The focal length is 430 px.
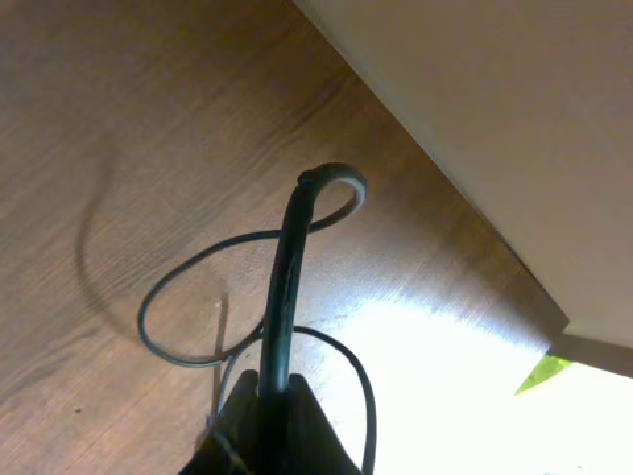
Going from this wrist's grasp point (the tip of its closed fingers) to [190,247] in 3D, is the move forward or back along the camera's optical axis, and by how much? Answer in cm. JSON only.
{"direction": "forward", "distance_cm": 32.3}

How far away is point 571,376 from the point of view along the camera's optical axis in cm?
54.1

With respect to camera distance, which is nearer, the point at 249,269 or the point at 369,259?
the point at 249,269

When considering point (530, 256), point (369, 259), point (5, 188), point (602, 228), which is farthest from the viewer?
point (530, 256)

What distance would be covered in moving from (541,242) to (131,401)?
45.0 centimetres

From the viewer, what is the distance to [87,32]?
1.316ft

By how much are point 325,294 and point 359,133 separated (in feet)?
0.595

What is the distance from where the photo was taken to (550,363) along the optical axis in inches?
21.19

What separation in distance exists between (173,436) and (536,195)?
16.56 inches

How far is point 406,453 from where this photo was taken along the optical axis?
18.66 inches

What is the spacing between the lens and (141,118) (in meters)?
0.412

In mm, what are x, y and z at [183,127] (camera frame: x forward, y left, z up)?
(424, 135, 112)

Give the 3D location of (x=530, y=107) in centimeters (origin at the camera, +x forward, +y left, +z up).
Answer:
(36.1, -17.3, 10.5)

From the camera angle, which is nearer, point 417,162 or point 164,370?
point 164,370

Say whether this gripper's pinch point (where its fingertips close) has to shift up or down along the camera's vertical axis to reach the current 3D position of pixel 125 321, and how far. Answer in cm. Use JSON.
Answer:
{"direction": "down", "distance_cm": 4.6}

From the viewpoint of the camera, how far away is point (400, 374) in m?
0.477

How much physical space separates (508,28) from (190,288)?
0.347 metres

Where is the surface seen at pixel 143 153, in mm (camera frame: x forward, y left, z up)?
(410, 172, 83)

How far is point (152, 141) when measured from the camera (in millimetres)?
413

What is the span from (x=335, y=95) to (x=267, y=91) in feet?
0.253

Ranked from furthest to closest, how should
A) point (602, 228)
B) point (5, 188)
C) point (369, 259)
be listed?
point (369, 259), point (602, 228), point (5, 188)

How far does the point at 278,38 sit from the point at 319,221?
0.664 feet

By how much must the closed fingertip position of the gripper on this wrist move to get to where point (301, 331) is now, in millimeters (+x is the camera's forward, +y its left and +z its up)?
(351, 8, -63)

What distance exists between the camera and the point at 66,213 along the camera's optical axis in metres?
0.385

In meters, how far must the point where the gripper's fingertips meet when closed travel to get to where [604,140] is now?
0.344

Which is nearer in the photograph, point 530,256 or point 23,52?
point 23,52

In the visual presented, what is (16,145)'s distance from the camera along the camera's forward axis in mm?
376
